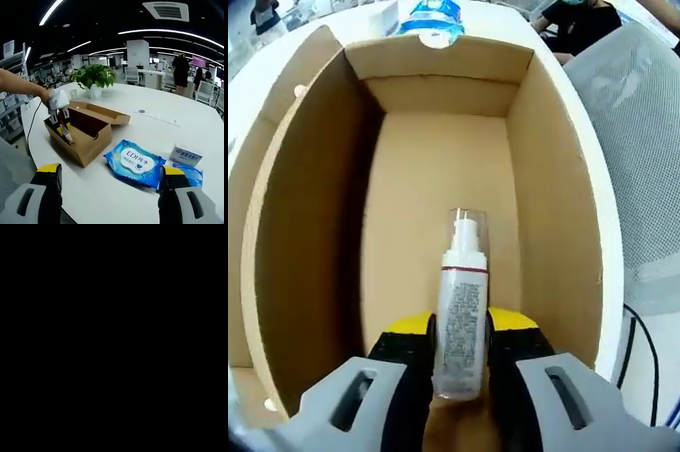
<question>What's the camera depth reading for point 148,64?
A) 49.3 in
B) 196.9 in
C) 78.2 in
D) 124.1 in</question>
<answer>B</answer>
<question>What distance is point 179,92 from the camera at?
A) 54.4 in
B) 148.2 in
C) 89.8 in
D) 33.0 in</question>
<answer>C</answer>
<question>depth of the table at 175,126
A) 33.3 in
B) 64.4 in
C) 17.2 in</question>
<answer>C</answer>
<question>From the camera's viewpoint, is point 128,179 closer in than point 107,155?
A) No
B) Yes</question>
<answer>B</answer>
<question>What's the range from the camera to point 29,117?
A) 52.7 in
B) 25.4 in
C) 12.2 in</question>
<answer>B</answer>
